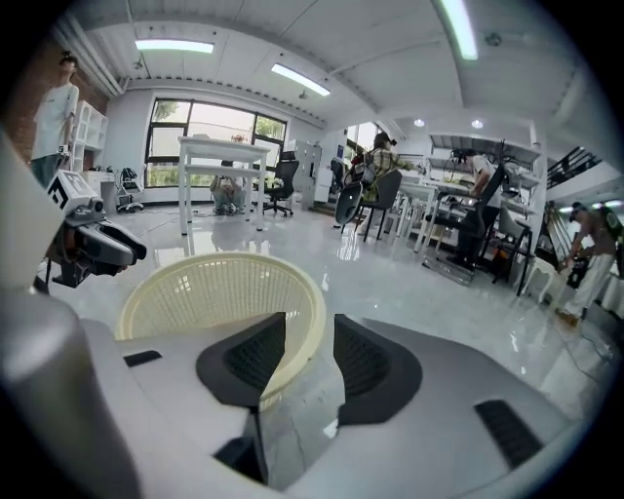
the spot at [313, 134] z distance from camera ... 407.4 cm
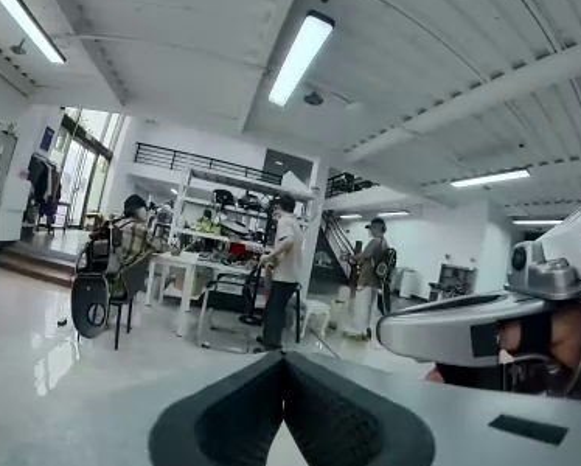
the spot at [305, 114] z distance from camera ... 311.0 cm
